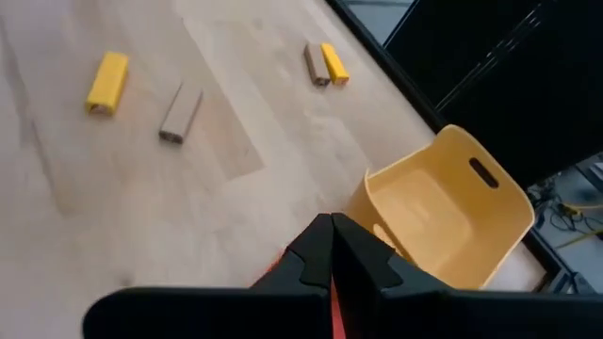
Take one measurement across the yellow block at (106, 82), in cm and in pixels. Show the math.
True size ~ 2.6 cm
Edge pixels: (95, 79), (121, 88)
Apparent size = sqrt((121 - 95)**2 + (88 - 79)**2) = 28 px
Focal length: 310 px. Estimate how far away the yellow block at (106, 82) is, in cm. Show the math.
Distance = focal length * true size / apparent size = 310 * 2.6 / 28 = 28.8 cm
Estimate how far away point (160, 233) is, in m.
0.26
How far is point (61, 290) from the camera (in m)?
0.22
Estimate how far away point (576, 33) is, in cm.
100.7
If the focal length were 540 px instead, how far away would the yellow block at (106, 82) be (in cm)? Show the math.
Distance = focal length * true size / apparent size = 540 * 2.6 / 28 = 50.1 cm
